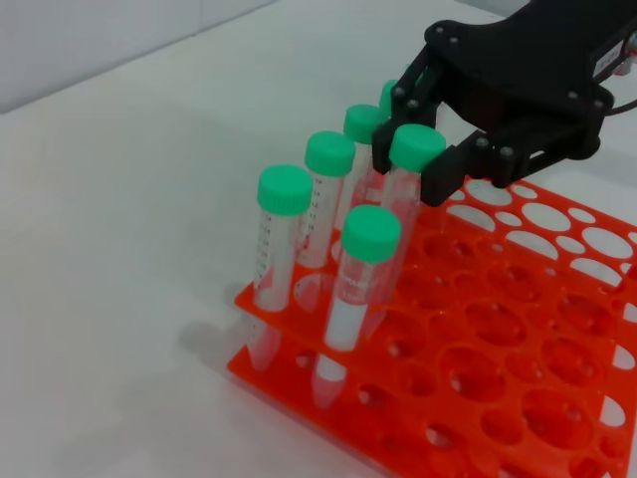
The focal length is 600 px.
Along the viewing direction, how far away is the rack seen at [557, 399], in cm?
I'd say 27 cm.
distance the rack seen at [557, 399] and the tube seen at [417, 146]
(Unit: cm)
13 cm or so.
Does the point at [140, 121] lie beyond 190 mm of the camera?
yes
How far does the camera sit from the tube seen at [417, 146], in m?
Roughly 0.24 m from the viewpoint.
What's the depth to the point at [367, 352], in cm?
I'd say 26 cm.
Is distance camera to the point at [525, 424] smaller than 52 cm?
yes
